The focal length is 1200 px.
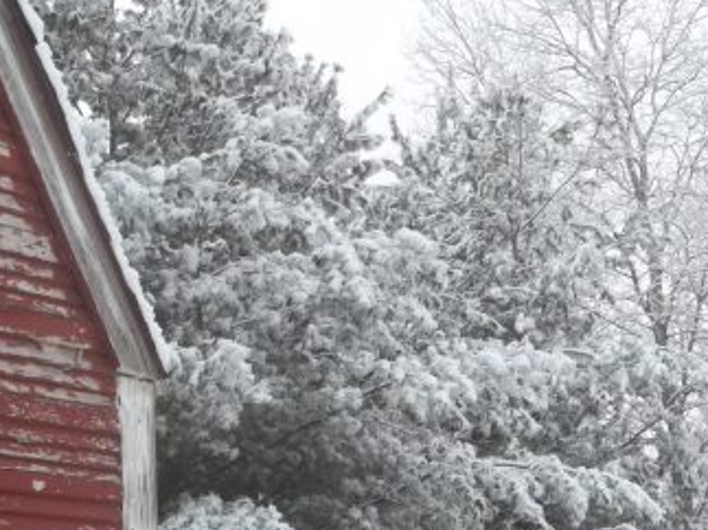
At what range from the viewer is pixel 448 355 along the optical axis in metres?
11.2

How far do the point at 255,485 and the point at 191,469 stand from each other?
70cm

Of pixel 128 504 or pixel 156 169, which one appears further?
pixel 156 169

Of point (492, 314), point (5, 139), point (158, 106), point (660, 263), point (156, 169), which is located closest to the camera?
point (5, 139)

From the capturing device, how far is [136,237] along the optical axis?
10.1m

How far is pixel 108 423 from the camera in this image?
659 cm

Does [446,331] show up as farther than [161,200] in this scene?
Yes

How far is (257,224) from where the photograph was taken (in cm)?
993

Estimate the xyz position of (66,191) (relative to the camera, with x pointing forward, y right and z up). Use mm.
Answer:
(6600, -1554, 399)

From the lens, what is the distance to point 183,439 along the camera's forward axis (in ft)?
32.7

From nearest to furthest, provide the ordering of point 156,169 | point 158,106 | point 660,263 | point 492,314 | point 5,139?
1. point 5,139
2. point 156,169
3. point 158,106
4. point 492,314
5. point 660,263

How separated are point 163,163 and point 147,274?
1144mm

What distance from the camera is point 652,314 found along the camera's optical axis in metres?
19.5

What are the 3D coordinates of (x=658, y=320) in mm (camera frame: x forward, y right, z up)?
(19279, 4937, -907)

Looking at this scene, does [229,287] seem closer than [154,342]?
No

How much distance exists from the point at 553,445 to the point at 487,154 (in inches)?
157

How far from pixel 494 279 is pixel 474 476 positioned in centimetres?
408

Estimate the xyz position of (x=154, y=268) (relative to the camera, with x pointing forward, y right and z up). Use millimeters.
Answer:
(10414, -1707, -27)

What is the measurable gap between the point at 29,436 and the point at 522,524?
27.5 feet

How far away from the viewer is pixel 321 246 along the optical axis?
10080mm

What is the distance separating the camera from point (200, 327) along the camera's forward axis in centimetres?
1050

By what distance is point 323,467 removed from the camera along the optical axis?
11164mm

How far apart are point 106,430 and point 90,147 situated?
3.56 m
